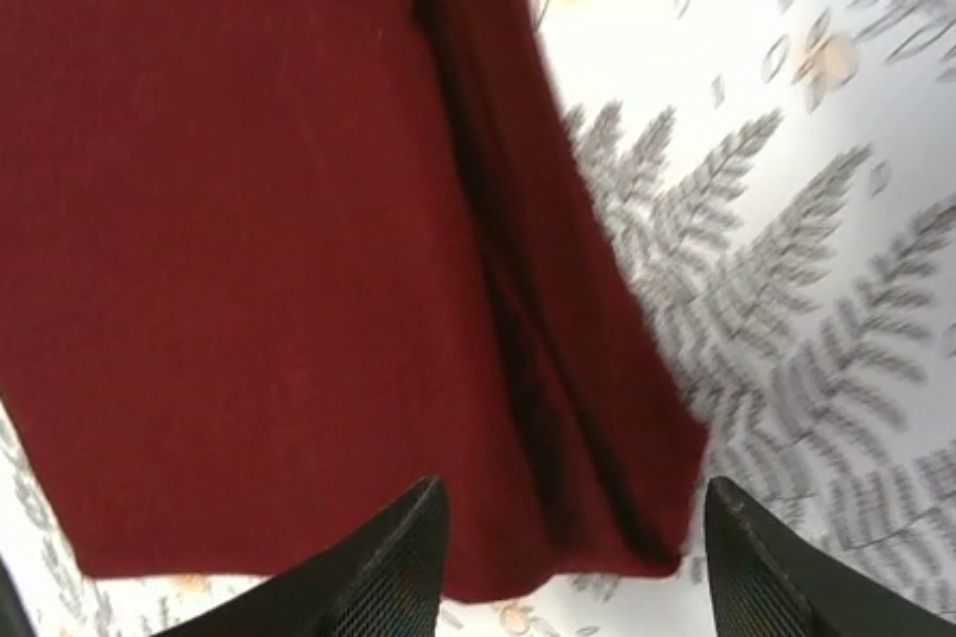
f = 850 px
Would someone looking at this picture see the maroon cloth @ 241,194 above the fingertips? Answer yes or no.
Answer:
Yes.
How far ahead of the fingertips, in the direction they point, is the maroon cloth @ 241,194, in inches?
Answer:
Approx. 3.3 in.
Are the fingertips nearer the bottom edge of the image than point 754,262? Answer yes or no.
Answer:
Yes.
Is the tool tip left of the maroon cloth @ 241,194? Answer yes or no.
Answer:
No.
